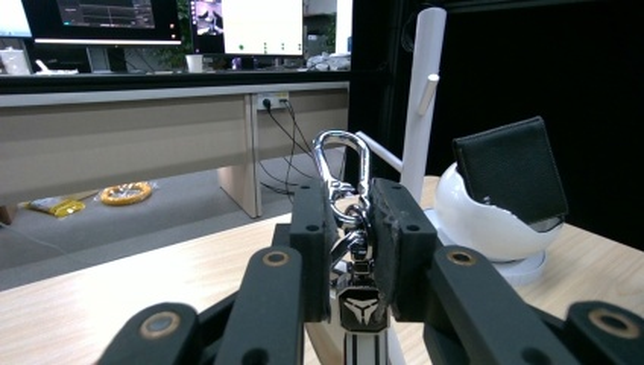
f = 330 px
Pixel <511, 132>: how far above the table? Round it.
16cm
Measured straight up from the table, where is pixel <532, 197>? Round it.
9cm
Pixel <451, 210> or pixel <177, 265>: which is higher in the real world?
pixel <451, 210>
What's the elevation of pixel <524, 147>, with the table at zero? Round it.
14cm
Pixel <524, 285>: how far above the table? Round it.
0cm
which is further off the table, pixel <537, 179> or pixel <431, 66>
pixel <431, 66>
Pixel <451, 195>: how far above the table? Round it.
9cm
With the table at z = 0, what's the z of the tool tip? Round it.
18cm
